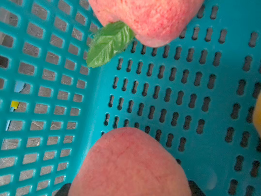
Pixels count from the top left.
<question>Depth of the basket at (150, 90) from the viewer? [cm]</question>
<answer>About 12.9 centimetres from the camera.</answer>
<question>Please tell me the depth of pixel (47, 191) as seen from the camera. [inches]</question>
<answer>Roughly 4.8 inches.</answer>
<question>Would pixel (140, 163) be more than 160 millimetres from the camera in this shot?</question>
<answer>no</answer>
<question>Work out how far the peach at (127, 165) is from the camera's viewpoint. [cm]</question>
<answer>Its depth is about 7.4 centimetres.</answer>
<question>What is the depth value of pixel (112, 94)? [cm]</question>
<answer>I'd say 14.0 centimetres.</answer>
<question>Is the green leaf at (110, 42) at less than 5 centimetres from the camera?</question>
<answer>no</answer>
